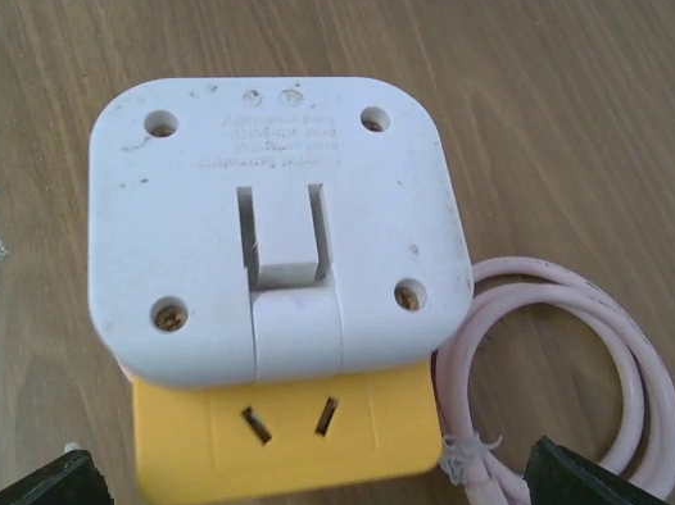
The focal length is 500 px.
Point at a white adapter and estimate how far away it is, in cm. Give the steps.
Location: (277, 236)
Edge pixels: (90, 232), (462, 232)
Size in the image = 462 - 90 = 372 px
True size ≈ 6.4 cm
Distance = focal length × true size / size in the image = 500 × 6.4 / 372 = 8.6 cm
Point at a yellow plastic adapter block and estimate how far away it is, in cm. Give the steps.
Location: (217, 444)
Edge pixels: (137, 443), (438, 426)
Size in the image = √((438 - 137)² + (443 - 426)²) = 301 px
True size ≈ 5.7 cm
Distance = focal length × true size / size in the image = 500 × 5.7 / 301 = 9.5 cm
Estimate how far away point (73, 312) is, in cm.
18.2
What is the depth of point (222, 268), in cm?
8.2
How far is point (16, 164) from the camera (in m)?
0.196
